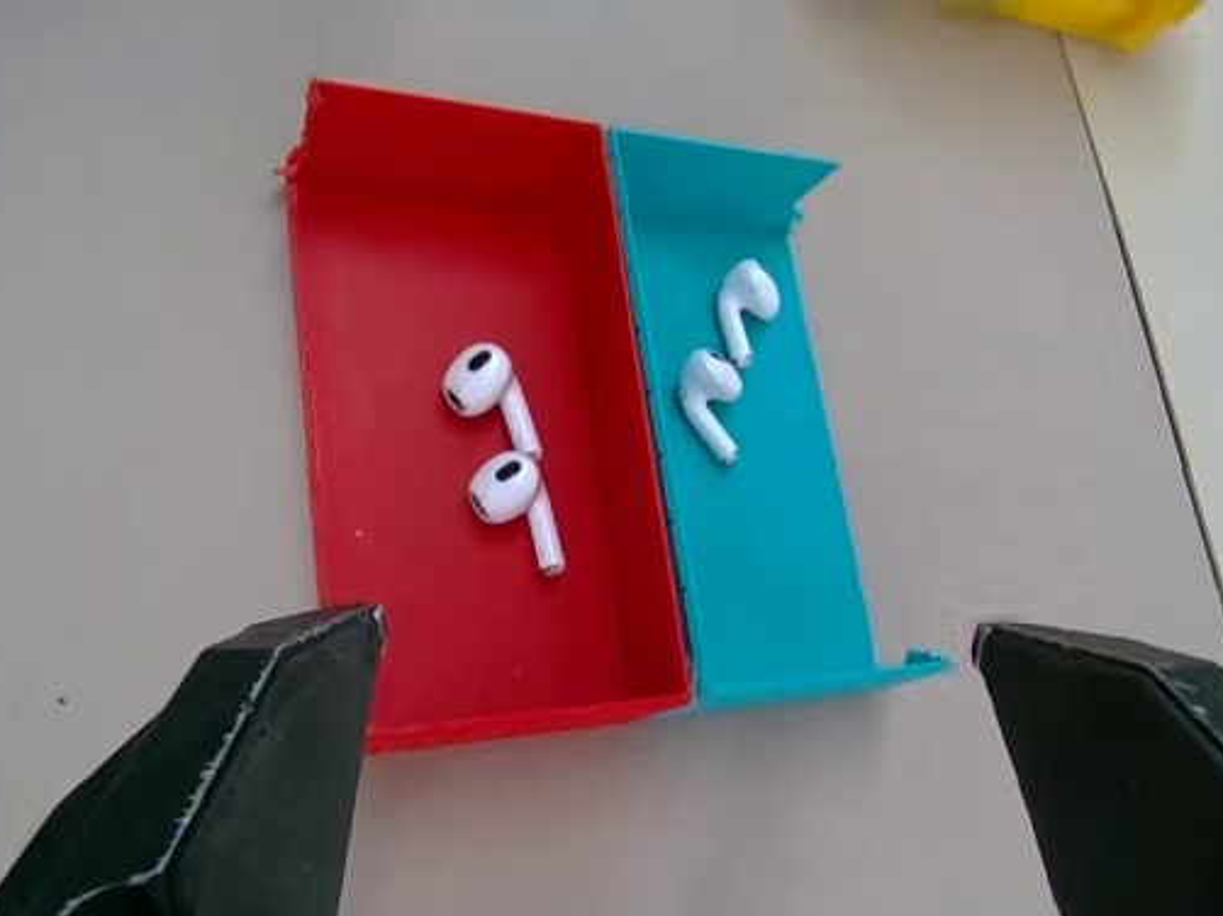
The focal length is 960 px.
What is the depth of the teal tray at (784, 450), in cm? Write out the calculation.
Physical size ~ 15.1 cm
Edge pixels: (739, 147), (821, 694)
Size in pixels = sqrt((821 - 739)**2 + (694 - 147)**2) = 553 px
Depth = focal length * physical size / size in pixels = 960 * 15.1 / 553 = 26.2 cm
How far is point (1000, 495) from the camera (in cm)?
30.5
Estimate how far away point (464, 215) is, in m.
0.256
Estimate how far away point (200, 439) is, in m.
0.216
